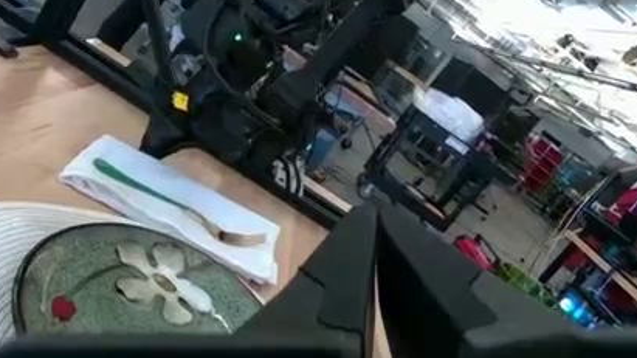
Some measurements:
**Question:** Point (20, 14) — depth in millimetres?
**Answer:** around 705 millimetres

**Question:** what depth is point (526, 14) at
Answer in millimetres.
**Answer:** around 4744 millimetres

**Question:** distance from camera to point (571, 216) in millimetres?
**Answer:** around 4194 millimetres

**Question:** is point (99, 302) more distant from the lens than point (575, 152)
Yes or no?
**Answer:** no

**Question:** Point (329, 68) or point (332, 320), farther from camera?
**Answer:** point (329, 68)

**Question:** what's the real distance point (571, 216) to point (526, 14)
Answer in millimetres.
**Answer:** around 1977 millimetres

